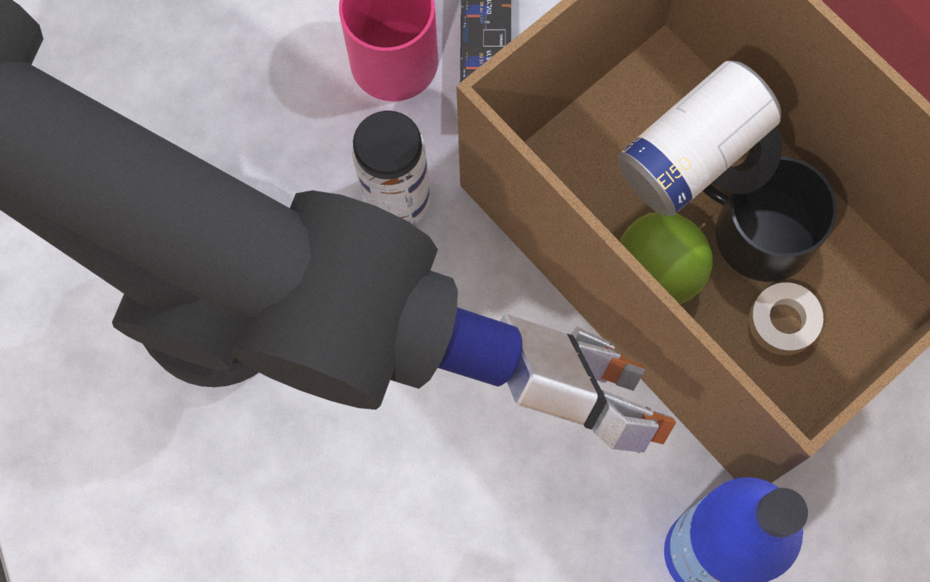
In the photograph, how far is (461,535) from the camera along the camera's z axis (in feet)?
3.830

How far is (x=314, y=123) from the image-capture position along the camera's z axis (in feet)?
4.175

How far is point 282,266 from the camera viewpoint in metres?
0.847

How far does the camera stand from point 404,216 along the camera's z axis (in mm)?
1207

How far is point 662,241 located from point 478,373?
0.967 ft

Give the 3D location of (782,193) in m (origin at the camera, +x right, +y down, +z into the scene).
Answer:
(0.290, -0.089, 1.241)

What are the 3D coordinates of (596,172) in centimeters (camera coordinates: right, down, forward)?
(12.1, -10.9, 125.3)

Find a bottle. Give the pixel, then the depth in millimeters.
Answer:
(737, 534), 938 millimeters

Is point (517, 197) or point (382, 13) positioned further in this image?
point (382, 13)

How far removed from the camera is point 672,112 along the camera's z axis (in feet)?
3.523

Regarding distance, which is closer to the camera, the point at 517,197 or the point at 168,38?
the point at 517,197

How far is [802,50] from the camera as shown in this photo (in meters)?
1.118

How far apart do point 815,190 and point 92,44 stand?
68.6 cm

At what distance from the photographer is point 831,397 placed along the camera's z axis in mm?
1193

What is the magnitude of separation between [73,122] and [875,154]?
662 millimetres

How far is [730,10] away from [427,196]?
30.9cm

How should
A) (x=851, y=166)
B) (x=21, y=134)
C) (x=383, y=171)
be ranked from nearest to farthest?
(x=21, y=134) → (x=383, y=171) → (x=851, y=166)

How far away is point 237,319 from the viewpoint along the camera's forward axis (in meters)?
1.105
